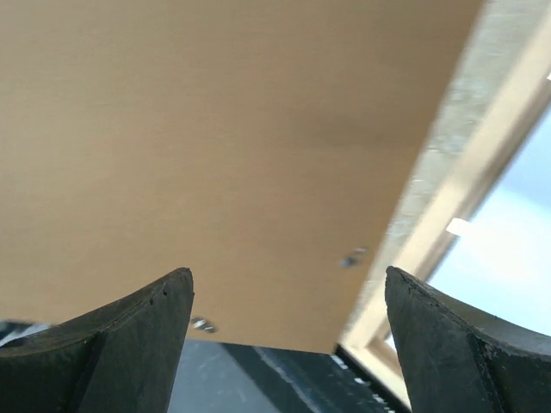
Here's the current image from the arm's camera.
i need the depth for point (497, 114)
Approximately 196 mm.
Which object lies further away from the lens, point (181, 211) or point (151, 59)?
Point (181, 211).
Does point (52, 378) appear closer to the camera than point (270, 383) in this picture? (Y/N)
Y.
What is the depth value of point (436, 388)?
Approximately 92 mm.
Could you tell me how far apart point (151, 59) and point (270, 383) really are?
Approximately 318 mm.
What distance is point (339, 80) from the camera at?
Approximately 205 mm.
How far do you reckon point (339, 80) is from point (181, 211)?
Approximately 125 mm.
